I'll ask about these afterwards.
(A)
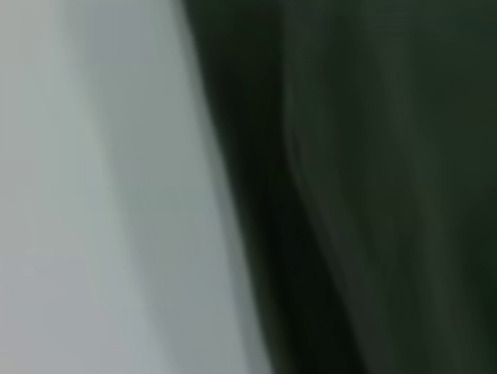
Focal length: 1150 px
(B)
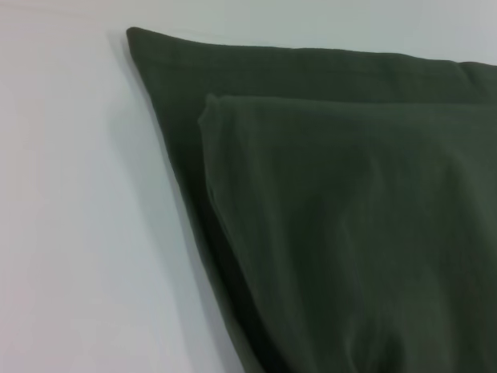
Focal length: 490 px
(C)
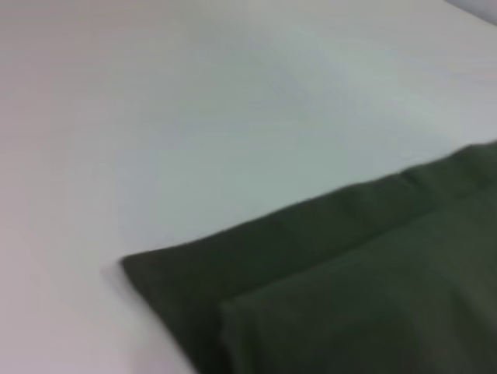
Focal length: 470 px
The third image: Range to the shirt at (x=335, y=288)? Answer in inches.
11.2
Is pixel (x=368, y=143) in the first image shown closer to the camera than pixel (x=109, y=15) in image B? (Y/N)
Y
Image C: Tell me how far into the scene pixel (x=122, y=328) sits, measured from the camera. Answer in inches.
9.3
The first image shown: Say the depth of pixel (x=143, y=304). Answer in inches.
8.5
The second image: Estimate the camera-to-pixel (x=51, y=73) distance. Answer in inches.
9.5
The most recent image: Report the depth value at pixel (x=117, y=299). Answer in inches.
9.8
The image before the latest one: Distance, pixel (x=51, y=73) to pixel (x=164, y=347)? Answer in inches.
5.6
